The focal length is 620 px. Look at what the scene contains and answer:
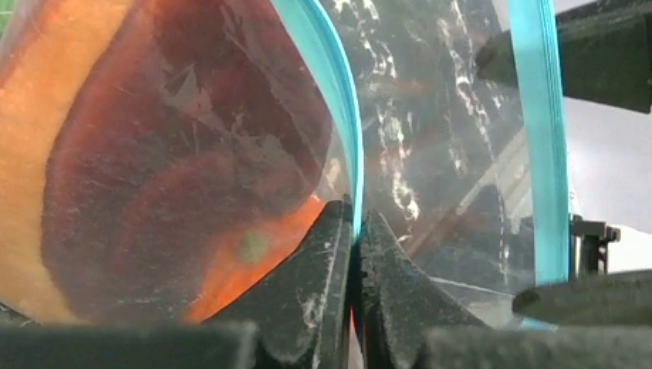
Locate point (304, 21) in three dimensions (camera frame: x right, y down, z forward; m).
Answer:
(-0.004, -0.033, 0.123)

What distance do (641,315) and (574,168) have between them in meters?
0.715

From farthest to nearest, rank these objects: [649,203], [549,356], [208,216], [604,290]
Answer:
[649,203], [208,216], [604,290], [549,356]

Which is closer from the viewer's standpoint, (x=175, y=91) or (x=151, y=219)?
(x=175, y=91)

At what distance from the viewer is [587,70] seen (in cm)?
18.2

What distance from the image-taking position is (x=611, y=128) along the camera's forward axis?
744 millimetres

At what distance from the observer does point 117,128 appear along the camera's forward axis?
6.54 inches

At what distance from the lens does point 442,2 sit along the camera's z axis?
0.168 meters

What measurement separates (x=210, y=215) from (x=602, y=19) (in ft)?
0.400

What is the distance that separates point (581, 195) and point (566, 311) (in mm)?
731

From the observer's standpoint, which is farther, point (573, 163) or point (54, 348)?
point (573, 163)

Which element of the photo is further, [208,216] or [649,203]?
[649,203]

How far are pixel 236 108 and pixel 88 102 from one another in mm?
42

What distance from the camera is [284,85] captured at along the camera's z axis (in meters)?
0.143

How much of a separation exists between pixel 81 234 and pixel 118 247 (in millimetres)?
12

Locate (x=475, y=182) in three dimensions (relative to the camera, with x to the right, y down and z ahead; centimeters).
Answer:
(4.5, -0.1, 18.3)

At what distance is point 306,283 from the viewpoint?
95mm

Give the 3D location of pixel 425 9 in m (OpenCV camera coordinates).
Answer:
(0.028, -0.049, 0.167)

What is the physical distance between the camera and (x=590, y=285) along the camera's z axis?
14.4 centimetres

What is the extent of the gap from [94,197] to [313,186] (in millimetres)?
69

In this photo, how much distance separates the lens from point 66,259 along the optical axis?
19.6 centimetres

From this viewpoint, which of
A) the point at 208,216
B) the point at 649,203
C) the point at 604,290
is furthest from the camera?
the point at 649,203

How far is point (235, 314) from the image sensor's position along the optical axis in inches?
3.34
